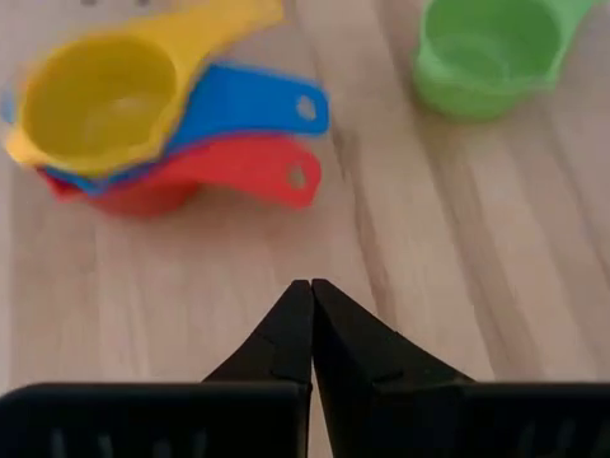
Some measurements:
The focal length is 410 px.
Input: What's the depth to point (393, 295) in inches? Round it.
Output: 8 in.
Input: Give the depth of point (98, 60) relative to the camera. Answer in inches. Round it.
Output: 7 in.
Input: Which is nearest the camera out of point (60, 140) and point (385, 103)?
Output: Point (60, 140).
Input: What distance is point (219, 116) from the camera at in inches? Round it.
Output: 7 in.
